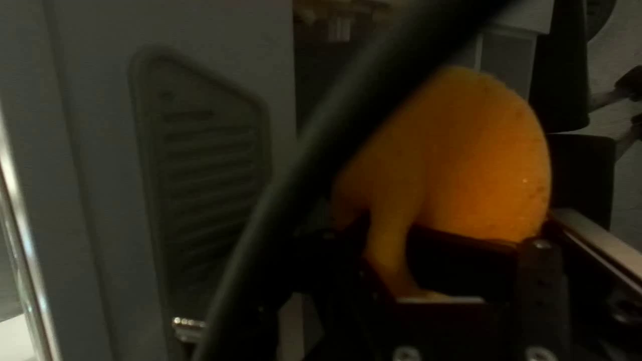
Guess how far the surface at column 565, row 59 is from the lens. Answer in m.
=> 0.387 m
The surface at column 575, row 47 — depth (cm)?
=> 38.4 cm
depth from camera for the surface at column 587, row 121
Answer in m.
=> 0.401 m
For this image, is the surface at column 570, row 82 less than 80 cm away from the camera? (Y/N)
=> Y
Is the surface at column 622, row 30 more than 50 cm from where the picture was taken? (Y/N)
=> Y
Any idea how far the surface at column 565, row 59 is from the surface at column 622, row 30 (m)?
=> 0.467 m
